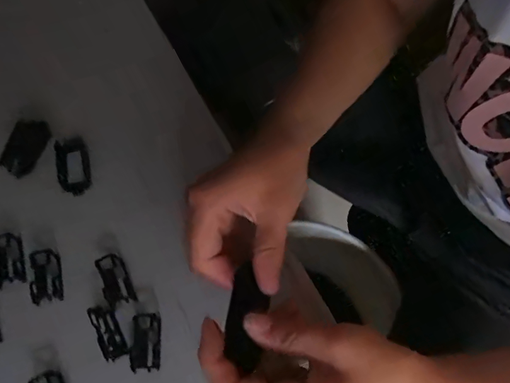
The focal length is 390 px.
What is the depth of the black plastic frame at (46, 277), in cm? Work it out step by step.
Opposite edges: (43, 249), (47, 301)
Actual size ≈ 4.0 cm
Size in pixels = √((47 - 43)² + (301 - 249)²) = 52 px
Distance = focal length × actual size / size in pixels = 390 × 4.0 / 52 = 30.0 cm
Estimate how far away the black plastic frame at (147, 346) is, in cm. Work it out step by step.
Opposite edges: (146, 312), (144, 370)
Actual size ≈ 4.2 cm
Size in pixels = √((146 - 144)² + (370 - 312)²) = 58 px
Distance = focal length × actual size / size in pixels = 390 × 4.2 / 58 = 28.2 cm
